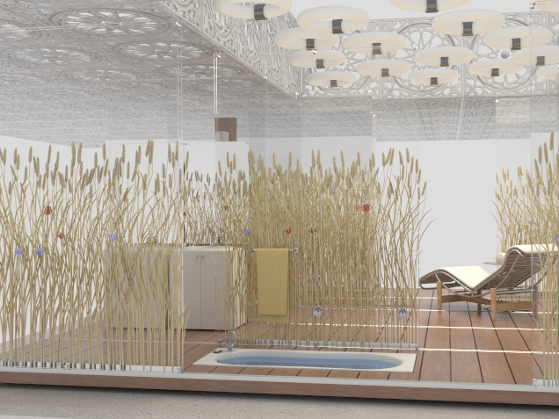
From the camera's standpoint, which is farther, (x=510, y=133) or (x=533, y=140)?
(x=510, y=133)

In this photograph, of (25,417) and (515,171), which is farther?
(515,171)

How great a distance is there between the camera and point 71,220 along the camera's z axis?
5.93 meters

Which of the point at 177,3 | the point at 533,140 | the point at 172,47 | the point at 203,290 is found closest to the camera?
the point at 533,140

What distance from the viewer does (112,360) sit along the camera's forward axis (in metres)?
5.87

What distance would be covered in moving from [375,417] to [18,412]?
2429mm

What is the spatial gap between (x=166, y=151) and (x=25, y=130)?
45.4 inches

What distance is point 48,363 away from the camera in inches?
235

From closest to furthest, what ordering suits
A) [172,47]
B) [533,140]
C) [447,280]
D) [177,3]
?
[533,140] → [172,47] → [177,3] → [447,280]

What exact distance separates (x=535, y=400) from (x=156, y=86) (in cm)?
348

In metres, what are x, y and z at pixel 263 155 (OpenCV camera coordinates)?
(-0.14, -0.48, 6.90)

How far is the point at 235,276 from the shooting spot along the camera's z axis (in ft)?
22.8

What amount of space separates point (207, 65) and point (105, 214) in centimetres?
324

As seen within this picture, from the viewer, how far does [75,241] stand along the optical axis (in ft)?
19.4

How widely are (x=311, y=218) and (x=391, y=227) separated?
0.70 metres

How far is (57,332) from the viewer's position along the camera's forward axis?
19.6 feet

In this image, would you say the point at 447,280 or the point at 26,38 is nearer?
the point at 26,38

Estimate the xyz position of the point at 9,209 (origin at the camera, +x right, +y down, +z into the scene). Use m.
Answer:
(-2.08, 0.00, 6.04)

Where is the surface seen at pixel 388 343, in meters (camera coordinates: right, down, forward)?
(0.94, 1.15, 6.67)

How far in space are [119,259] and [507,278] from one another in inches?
180

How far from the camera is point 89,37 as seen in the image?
5.89m

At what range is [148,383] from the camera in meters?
5.83

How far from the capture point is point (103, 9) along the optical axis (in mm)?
6159
